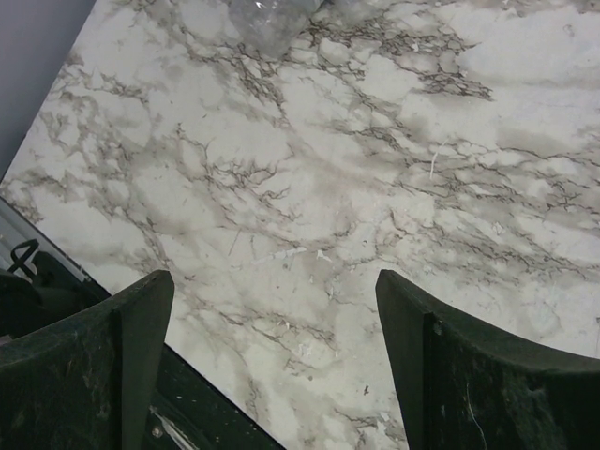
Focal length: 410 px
Operator: How deep is the bottle at (x=269, y=21) relative to the fingertips, in the gripper's pointing direction? In cm, please. Answer in a sentence.
Robot: Measured along the approach axis, the fingertips are short of the bottle at (x=269, y=21) by 39.5 cm.
Operator: need to line the fingers up with the bottle at (x=269, y=21), which way, left or right? Answer in a sentence.
Robot: Aligning the TCP with the bottle at (x=269, y=21) requires a shift to the left.
